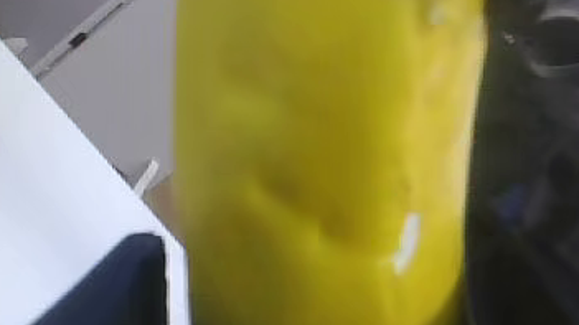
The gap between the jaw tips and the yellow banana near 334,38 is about 2 inches.
